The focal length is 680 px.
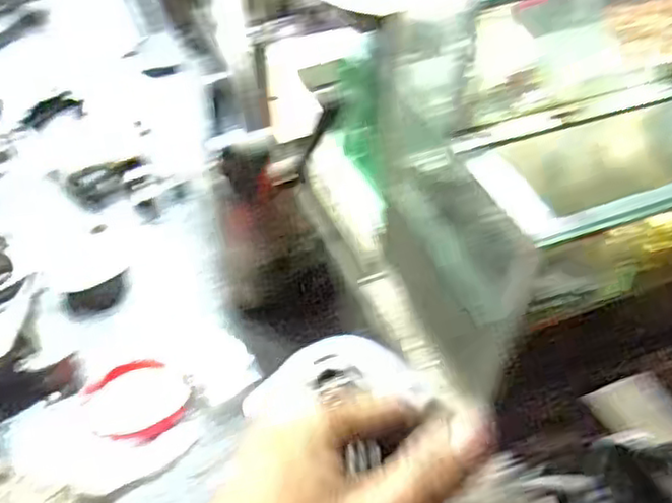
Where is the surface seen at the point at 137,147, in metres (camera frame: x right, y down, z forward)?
(-0.284, -0.149, 0.979)

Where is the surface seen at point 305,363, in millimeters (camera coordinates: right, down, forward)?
(-26, 95, 579)

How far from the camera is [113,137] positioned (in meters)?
1.010

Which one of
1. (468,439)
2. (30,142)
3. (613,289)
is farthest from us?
(30,142)

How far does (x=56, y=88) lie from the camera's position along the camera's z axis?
1.104 meters

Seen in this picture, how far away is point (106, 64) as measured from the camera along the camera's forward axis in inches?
45.70

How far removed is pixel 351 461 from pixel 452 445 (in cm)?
3.7

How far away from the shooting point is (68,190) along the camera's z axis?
91.1 centimetres

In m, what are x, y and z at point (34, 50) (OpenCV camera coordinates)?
(-0.529, -0.353, 1.197)

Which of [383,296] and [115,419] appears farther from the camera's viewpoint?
[383,296]

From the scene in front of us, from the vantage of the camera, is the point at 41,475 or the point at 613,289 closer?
the point at 613,289

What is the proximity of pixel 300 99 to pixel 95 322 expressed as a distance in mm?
427

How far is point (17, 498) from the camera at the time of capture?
1.988ft

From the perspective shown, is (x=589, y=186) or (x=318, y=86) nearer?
(x=589, y=186)

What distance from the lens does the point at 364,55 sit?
0.921 metres

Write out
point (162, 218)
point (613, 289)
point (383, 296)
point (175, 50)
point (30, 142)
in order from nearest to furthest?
point (613, 289), point (383, 296), point (162, 218), point (30, 142), point (175, 50)

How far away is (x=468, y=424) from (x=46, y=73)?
43.10 inches

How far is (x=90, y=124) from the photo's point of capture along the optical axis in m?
1.039

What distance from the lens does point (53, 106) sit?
1054 mm

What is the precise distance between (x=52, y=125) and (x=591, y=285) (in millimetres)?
826

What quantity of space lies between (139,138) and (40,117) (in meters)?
0.172

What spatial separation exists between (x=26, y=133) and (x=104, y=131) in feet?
0.363

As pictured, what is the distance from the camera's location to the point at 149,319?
2.529ft
